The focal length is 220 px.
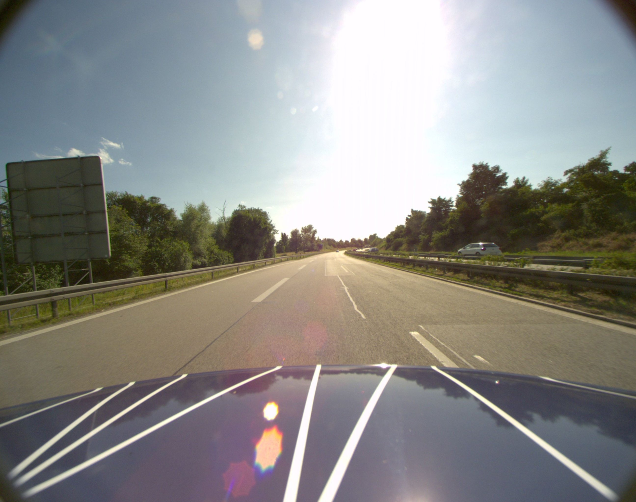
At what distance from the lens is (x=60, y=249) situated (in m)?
7.30

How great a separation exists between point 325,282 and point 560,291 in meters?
8.29

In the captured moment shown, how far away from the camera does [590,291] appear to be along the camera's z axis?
16.3 ft

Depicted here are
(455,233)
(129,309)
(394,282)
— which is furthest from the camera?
(455,233)

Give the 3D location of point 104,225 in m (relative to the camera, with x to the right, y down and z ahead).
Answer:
(-7.82, -1.04, 8.14)

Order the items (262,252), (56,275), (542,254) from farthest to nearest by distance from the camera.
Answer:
(262,252) → (56,275) → (542,254)

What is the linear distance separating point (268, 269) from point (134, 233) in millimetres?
17148

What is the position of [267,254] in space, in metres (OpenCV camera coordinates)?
(-15.33, 0.14, 65.52)

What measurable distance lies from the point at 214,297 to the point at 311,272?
861 cm

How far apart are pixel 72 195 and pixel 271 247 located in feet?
193

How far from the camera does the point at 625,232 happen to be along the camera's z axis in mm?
19167

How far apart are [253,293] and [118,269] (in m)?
21.9

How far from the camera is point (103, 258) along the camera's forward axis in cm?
818

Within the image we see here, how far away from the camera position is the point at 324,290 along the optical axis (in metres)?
9.27

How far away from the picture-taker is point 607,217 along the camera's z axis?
2117cm

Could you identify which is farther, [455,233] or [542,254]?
[455,233]

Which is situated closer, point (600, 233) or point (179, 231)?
point (600, 233)

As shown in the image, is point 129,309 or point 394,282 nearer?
point 129,309

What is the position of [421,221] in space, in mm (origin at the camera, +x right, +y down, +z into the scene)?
(31113, -9716, 67645)

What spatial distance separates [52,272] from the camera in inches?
694

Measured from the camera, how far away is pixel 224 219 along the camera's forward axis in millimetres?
63612

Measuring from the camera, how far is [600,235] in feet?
68.2

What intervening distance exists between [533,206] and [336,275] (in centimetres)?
3258
